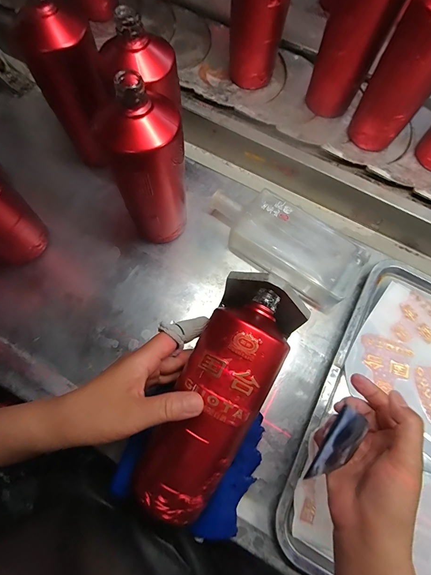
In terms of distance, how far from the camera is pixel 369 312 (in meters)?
0.41

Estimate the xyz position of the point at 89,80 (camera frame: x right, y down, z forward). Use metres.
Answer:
(-0.157, -0.258, 0.371)

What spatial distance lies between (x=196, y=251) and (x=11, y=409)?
287 millimetres

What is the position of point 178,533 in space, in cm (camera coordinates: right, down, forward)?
(-4.2, 27.9, 33.4)

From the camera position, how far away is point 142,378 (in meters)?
0.25

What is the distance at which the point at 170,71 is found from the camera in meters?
0.32

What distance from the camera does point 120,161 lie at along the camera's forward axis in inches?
11.56

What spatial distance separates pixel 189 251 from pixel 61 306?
19.1 cm

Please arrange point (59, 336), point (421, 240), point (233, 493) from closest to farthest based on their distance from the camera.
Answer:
point (233, 493), point (59, 336), point (421, 240)

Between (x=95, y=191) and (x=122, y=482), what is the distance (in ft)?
1.32

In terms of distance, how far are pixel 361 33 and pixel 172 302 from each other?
1.414 feet

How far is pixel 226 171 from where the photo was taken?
520mm

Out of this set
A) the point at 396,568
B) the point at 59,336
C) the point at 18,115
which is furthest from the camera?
the point at 18,115

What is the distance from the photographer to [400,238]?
477 millimetres

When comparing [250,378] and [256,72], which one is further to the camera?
[256,72]

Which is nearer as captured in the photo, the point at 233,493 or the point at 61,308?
the point at 233,493

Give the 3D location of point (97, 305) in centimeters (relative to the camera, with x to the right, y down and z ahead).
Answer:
(-16.0, 2.5, 39.9)

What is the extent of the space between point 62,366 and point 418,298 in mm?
487

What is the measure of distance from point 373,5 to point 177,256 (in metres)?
0.39

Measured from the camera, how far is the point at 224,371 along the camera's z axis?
0.25m

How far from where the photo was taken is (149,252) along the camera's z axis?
0.43m

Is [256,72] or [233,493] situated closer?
[233,493]

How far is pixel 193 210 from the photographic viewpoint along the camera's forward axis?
46.6 cm
